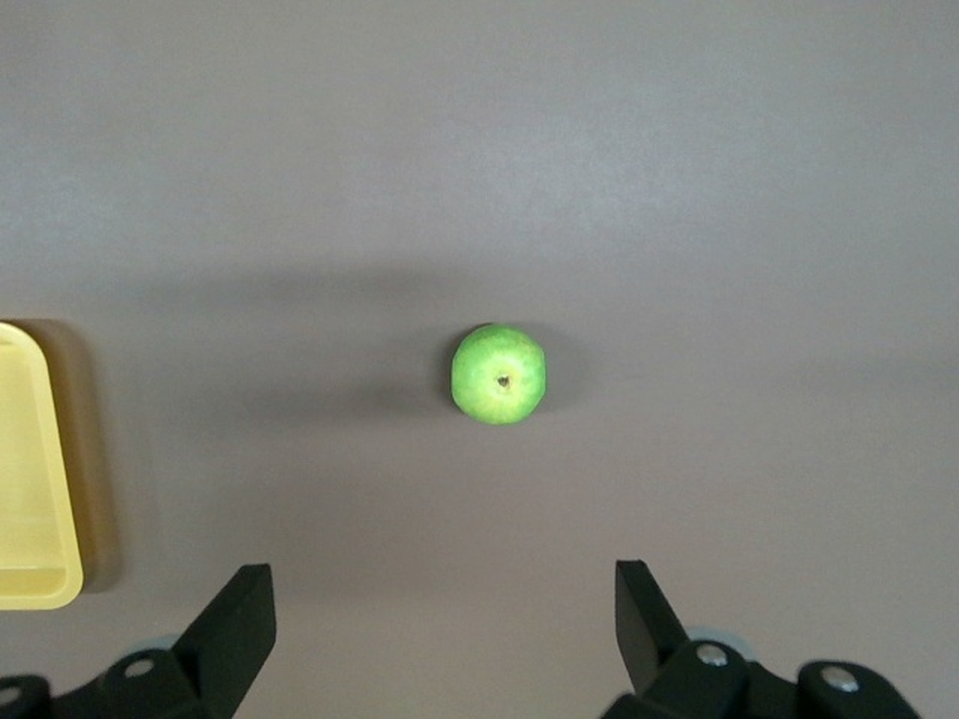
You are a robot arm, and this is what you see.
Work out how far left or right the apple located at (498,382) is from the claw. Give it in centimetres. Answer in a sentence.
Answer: The lateral offset of the apple located at (498,382) from the gripper fingertips is 2.5 centimetres to the right.
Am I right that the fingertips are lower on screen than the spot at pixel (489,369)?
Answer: Yes.
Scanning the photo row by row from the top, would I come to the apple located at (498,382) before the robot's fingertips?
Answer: Yes.
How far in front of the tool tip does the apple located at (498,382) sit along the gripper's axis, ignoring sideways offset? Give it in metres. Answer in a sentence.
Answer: The forward distance from the fingertips along the gripper's pointing direction to the apple located at (498,382) is 0.276 metres.
